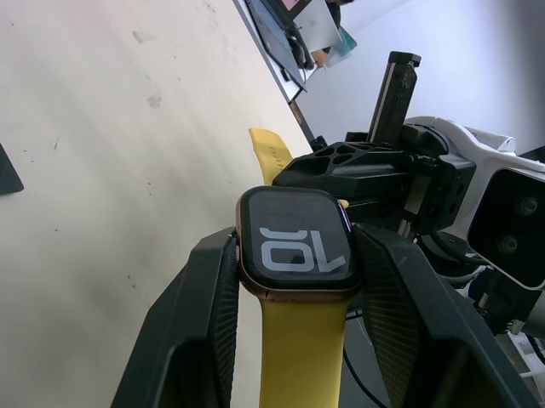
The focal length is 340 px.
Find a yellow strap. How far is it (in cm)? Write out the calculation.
Pixel: (303, 333)
Opposite edges: (263, 354), (342, 354)
Size in the image = 342 - 263 = 79 px
Real size: about 2.2 cm
Depth = focal length * real size / size in the image = 340 * 2.2 / 79 = 9.5 cm
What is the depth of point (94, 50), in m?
0.200
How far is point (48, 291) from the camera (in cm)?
12.6
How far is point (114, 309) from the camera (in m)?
0.146
